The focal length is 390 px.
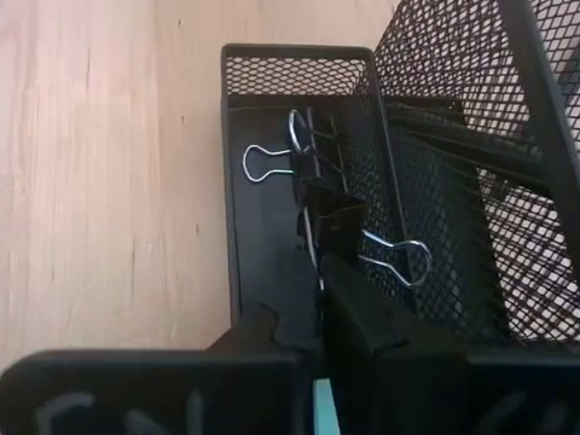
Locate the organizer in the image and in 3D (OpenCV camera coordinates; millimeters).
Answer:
(251, 181), at (-15, -14, 157)

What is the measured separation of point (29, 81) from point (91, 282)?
0.087m

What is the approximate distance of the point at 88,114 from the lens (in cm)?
15.4

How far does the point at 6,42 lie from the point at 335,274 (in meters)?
0.167

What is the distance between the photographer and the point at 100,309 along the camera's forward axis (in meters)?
0.134

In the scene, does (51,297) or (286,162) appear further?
(286,162)

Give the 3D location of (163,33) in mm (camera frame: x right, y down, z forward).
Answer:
(-56, -81, 171)

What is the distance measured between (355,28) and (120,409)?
19.4 cm

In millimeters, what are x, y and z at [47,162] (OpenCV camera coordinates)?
(-92, -21, 146)

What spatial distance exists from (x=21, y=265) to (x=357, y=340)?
0.124 m

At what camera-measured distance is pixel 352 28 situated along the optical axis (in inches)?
7.44

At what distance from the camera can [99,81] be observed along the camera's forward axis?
0.522ft

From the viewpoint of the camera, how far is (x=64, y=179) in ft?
0.476

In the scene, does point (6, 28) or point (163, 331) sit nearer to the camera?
point (163, 331)

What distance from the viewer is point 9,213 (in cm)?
13.8

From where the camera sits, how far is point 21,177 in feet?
0.468

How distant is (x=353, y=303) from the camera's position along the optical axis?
0.077 meters

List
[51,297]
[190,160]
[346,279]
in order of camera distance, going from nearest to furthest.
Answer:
1. [346,279]
2. [51,297]
3. [190,160]
